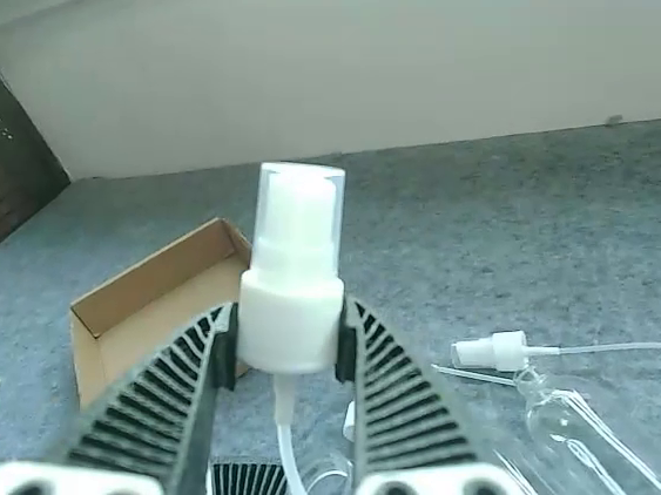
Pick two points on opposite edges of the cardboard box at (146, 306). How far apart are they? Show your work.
True span: about 16.1 cm
Edges: (74, 357), (244, 238)
Span in pixels = sqrt((244 - 74)^2 + (357 - 238)^2) = 208 px
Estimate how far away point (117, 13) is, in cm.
58.8
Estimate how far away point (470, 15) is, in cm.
45.0
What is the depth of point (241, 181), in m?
0.62
